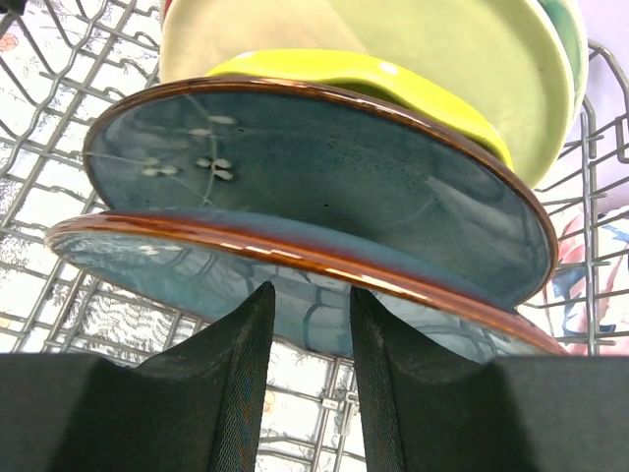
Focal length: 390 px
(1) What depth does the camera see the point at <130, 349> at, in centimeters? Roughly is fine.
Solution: roughly 25 centimeters
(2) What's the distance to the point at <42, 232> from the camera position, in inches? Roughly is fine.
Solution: roughly 10 inches
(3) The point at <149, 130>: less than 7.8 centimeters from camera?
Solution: no
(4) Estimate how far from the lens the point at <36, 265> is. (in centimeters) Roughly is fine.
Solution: roughly 25 centimeters
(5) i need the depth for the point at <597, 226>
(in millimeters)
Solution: roughly 349 millimeters
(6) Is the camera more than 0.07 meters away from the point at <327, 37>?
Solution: yes
